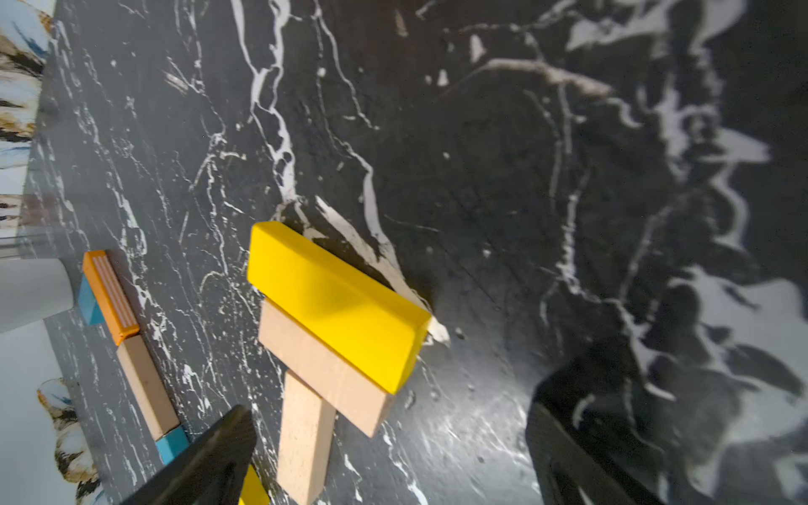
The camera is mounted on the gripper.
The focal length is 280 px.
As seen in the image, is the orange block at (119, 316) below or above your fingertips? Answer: Above.
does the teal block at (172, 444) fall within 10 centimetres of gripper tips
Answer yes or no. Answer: no
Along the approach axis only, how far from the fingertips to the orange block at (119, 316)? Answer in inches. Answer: Approx. 5.9 inches.
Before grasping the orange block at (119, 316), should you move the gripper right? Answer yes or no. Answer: no
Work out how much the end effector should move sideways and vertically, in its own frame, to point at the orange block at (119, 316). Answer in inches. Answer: Left 10.2 inches; down 3.1 inches.
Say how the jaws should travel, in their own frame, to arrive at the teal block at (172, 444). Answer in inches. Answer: Left 7.8 inches; down 6.5 inches; forward 3.6 inches.
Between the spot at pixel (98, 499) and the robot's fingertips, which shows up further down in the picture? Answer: The spot at pixel (98, 499).
